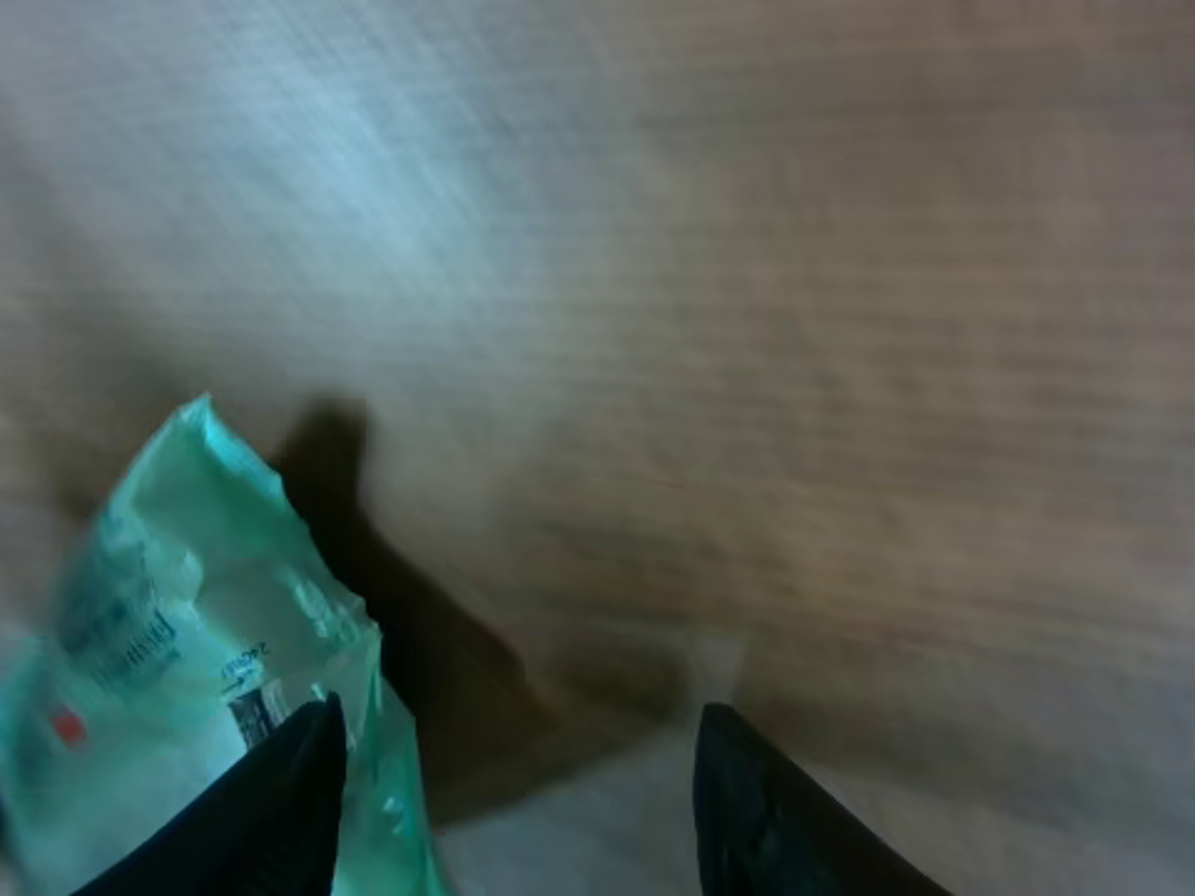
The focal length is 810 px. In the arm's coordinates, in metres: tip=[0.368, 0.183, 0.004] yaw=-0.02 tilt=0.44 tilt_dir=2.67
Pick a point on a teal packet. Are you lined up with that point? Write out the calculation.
Teal packet: at (178, 660)
Spot straight below the gripper: (565, 675)
Gap right in the image ≈ -0.043 m
Gap up in the image ≈ 0.004 m
Image right, in the arm's axes = (cos(yaw), sin(yaw)) = (cos(-0.02), sin(-0.02)) = (1.000, -0.020)
Image up, in the arm's axes = (-sin(yaw), cos(yaw)) = (0.020, 1.000)
Move = gap right × image right + gap up × image up = -0.043 × (1.000, -0.020) + 0.004 × (0.020, 1.000) = (-0.043, 0.005) m
Goal = tip + move = (0.368, 0.183) + (-0.043, 0.005) = (0.325, 0.188) m
Length of the move = √((-0.043)² + 0.005²) = 0.043 m
Lined up (within 0.02 m)? 0.043 ≥ 0.02, so no
